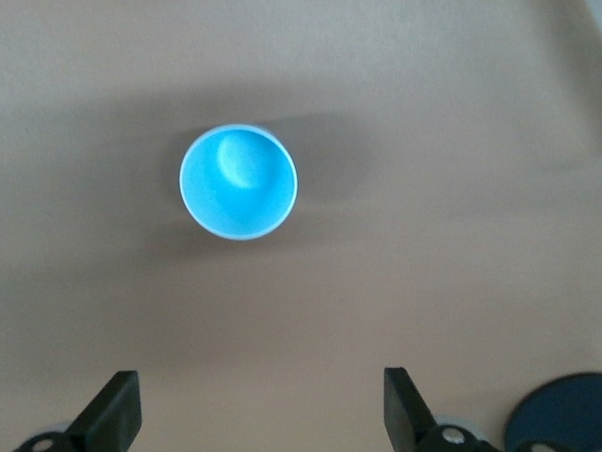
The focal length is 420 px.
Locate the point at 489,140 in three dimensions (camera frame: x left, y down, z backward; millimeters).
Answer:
(-154, -70, -342)

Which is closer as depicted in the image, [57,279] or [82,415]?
[82,415]

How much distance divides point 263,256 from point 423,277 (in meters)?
0.148

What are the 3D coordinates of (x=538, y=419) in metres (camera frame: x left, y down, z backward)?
(-0.239, 0.195, -0.424)

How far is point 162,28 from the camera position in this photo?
0.305 metres

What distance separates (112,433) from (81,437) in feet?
0.048

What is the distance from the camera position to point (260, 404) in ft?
1.430

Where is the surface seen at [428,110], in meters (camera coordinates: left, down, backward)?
(-0.101, -0.092, -0.332)

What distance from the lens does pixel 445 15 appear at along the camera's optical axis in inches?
12.07

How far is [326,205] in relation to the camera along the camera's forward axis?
360 millimetres

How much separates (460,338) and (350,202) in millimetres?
181

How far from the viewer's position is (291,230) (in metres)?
0.368

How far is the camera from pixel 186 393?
1.402ft

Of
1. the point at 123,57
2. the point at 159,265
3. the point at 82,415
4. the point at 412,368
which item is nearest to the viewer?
the point at 82,415

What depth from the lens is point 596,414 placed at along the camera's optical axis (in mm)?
400

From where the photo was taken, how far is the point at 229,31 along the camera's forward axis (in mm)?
307

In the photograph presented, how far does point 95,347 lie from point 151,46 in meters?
0.287

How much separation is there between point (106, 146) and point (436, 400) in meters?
0.406

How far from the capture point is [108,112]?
32.5 cm

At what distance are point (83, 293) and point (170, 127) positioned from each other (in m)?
0.180

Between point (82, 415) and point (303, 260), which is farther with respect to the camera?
point (303, 260)

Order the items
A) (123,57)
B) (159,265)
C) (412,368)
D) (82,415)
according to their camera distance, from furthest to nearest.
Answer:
(412,368), (159,265), (123,57), (82,415)

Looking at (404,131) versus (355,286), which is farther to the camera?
(355,286)
